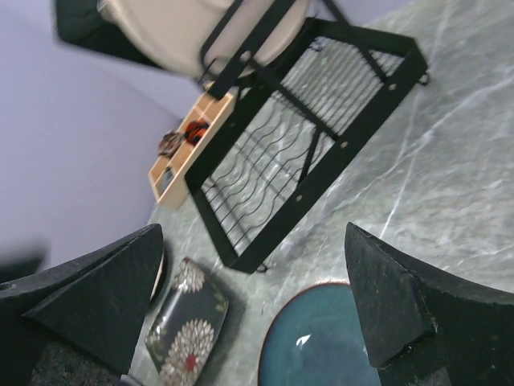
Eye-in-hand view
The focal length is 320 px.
Does reaching the round cream plate at (169, 30) mean moving the hand left or right? Answer in JSON.
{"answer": "left"}
After going 3.6 centimetres forward, am I still short of the round teal plate at (313, 347)? Answer in JSON.
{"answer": false}
Gripper needs to go left or right to reach the round teal plate at (313, 347)? Answer in JSON.
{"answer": "right"}
fingertips to the round cream plate at (169, 30), forward component along the tool axis only (centimeters)? Answer in JSON.
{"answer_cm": 21.0}
